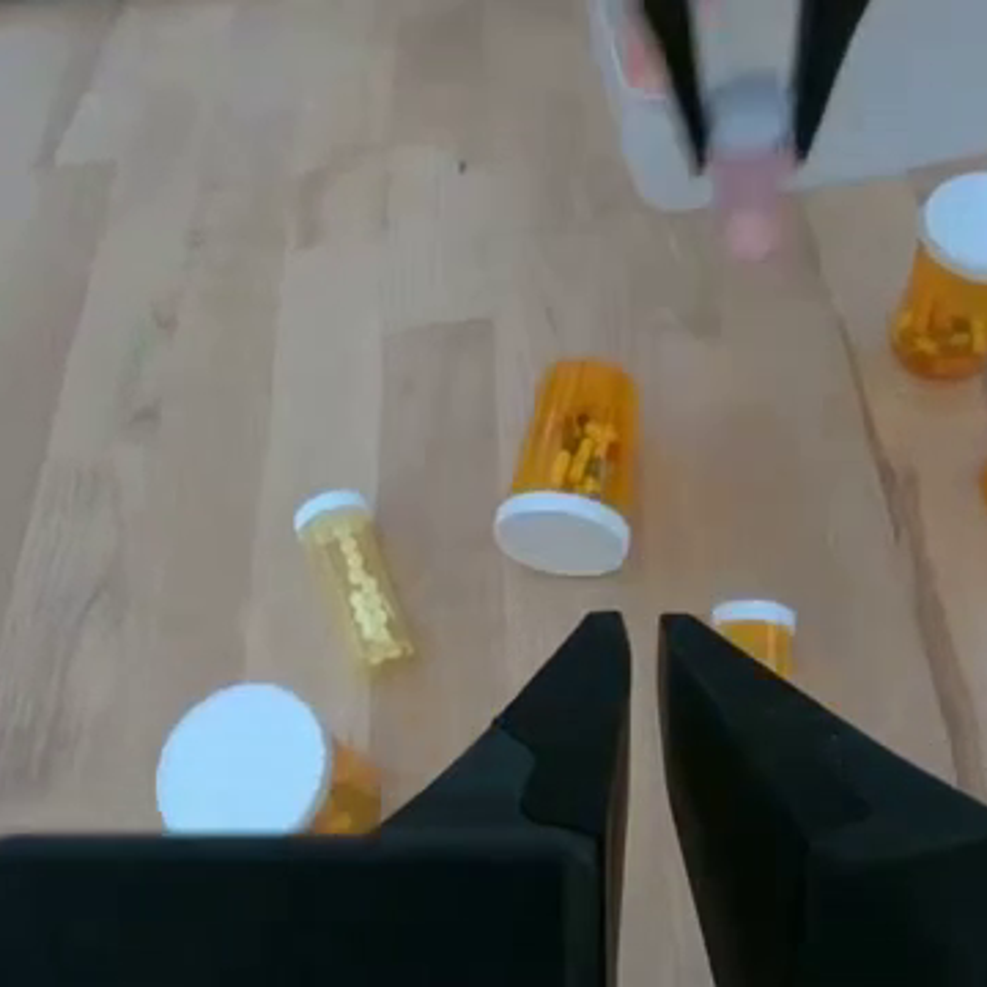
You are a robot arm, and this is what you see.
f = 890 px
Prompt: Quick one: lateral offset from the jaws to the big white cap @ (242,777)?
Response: From here, 92 millimeters left.

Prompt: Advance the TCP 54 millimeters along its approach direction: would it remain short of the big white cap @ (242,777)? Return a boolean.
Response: True

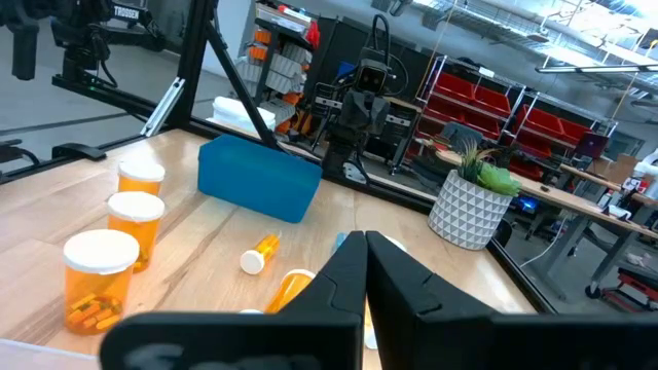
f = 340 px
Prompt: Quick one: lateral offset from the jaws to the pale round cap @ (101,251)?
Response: From here, 171 millimeters left.

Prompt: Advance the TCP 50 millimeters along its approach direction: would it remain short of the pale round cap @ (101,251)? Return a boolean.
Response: True

